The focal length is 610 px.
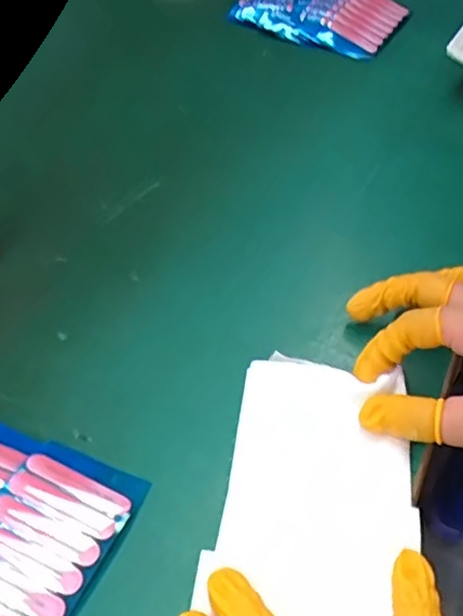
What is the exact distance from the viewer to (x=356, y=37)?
1.794ft

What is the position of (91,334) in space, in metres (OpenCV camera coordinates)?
(-0.078, 0.015, 0.355)

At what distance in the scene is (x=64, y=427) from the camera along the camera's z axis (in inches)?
12.44

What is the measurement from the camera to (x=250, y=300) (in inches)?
14.18

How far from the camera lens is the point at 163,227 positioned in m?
0.413

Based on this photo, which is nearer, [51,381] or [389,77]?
[51,381]

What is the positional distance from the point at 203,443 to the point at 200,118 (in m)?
0.273

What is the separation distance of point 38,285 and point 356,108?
0.935 ft

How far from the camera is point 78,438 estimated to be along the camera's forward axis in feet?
1.023

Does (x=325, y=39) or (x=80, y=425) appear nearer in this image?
(x=80, y=425)

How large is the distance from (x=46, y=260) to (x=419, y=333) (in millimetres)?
234

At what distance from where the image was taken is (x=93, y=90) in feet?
1.741

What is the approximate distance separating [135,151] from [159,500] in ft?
0.892

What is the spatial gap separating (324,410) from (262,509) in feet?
0.187

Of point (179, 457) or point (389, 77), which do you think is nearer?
point (179, 457)

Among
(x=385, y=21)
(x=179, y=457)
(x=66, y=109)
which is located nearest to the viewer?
(x=179, y=457)

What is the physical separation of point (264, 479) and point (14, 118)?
0.371 m

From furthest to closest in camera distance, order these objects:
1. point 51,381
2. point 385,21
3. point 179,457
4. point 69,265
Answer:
point 385,21, point 69,265, point 51,381, point 179,457

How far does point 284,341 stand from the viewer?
1.108ft

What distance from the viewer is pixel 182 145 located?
1.509ft

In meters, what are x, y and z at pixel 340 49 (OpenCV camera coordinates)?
(0.101, -0.240, 0.552)

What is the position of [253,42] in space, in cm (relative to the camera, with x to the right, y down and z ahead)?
(2.0, -24.3, 55.2)

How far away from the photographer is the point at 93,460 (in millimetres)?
303
